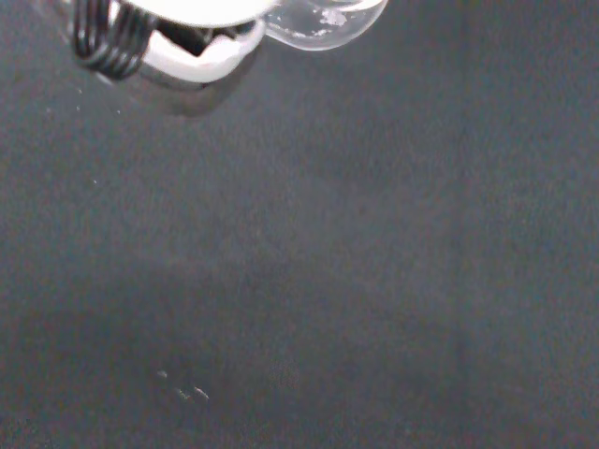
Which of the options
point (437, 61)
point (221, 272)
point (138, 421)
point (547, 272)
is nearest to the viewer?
point (138, 421)

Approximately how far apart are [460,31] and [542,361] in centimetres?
18.1

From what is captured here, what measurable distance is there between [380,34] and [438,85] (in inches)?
1.62

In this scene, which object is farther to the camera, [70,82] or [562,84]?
[562,84]

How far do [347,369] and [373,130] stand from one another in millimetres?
115

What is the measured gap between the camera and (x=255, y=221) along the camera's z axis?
236mm

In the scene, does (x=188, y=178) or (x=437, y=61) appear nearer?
(x=188, y=178)

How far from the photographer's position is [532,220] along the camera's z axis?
270mm

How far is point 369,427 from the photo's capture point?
0.211 metres

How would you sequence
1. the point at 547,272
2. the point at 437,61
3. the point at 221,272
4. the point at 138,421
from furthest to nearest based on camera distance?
1. the point at 437,61
2. the point at 547,272
3. the point at 221,272
4. the point at 138,421

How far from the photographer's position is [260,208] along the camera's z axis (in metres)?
0.240

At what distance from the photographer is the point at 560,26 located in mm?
338

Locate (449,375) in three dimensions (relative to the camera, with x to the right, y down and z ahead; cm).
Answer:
(5.8, 5.9, 22.7)

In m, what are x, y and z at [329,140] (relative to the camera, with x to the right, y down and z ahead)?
(0.013, -0.039, 0.264)

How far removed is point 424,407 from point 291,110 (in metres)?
0.141

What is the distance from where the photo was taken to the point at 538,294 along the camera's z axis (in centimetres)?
25.3

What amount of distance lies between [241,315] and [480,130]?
0.156m

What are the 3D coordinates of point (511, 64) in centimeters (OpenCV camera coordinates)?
(11.4, -8.8, 31.4)

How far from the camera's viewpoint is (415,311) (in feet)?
0.772

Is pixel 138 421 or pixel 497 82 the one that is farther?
pixel 497 82

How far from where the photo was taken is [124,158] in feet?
0.773

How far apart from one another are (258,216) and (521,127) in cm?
15.0

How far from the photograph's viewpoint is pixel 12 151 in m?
0.226
